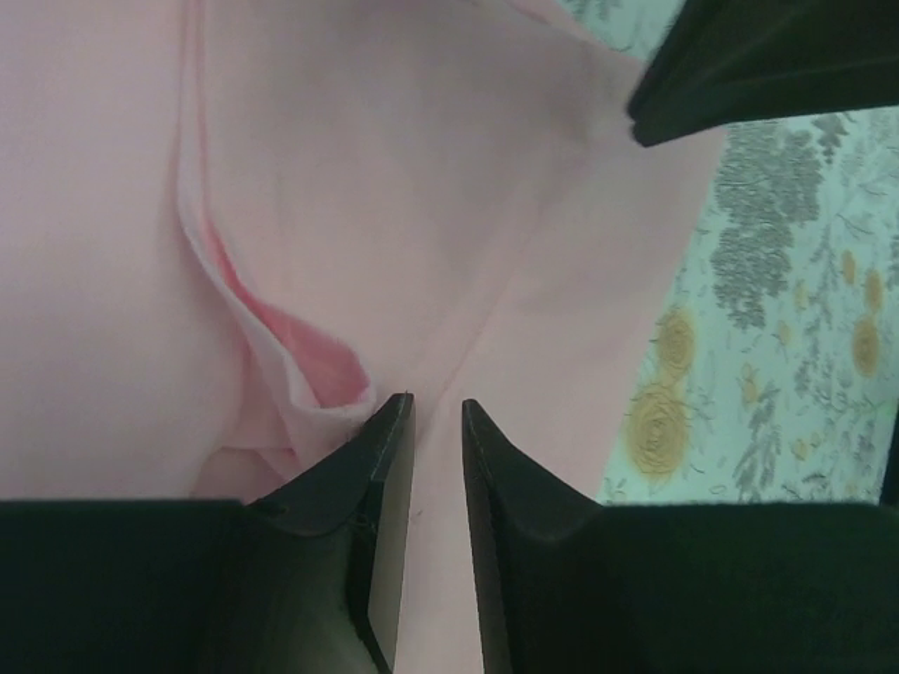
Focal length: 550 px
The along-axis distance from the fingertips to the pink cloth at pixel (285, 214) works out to 4.9 cm.
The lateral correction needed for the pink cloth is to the left.
